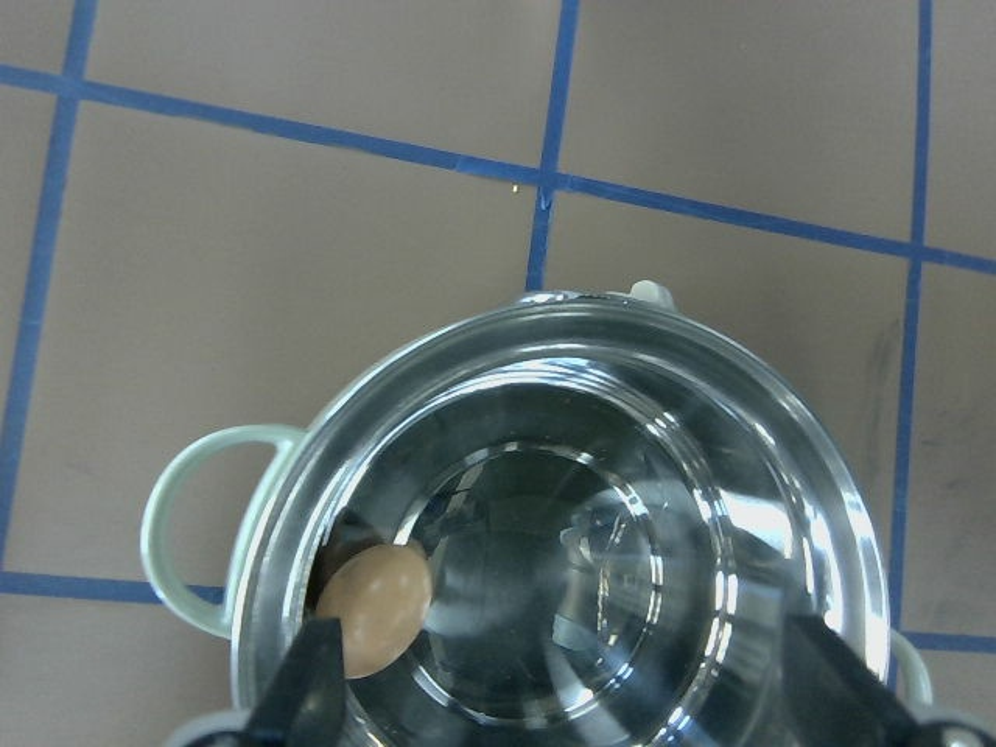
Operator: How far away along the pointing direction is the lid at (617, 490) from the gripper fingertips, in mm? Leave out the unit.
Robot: 195
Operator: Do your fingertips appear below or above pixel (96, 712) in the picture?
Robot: above
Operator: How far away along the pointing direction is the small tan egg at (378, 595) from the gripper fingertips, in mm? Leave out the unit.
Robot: 131
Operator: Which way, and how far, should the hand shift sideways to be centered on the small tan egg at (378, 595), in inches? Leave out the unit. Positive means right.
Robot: -2.5
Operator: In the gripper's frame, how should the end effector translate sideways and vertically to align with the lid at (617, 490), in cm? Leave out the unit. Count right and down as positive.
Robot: (+4.4, +2.0)
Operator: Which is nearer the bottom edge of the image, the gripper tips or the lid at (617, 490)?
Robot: the gripper tips
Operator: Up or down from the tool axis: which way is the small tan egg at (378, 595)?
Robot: down
